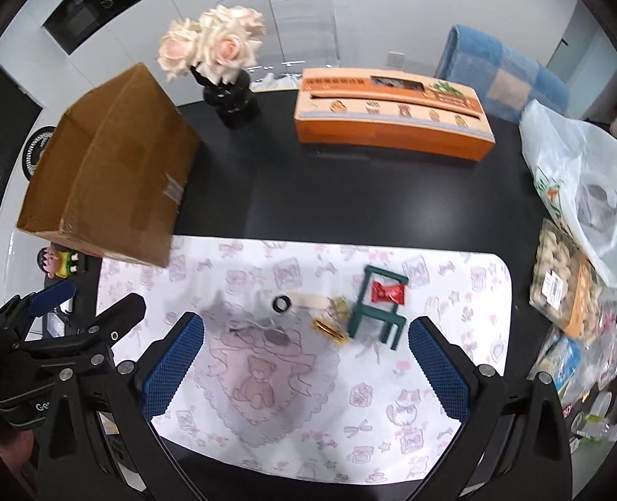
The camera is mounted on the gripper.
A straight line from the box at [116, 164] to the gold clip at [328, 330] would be 15 inches long.
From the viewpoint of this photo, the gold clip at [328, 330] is 13 inches away.
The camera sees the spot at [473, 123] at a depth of 12 inches.
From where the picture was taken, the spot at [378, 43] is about 33 inches away.
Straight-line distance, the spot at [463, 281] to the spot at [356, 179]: 9 inches.
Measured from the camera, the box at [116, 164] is 9 inches away.
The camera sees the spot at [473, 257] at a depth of 13 inches.
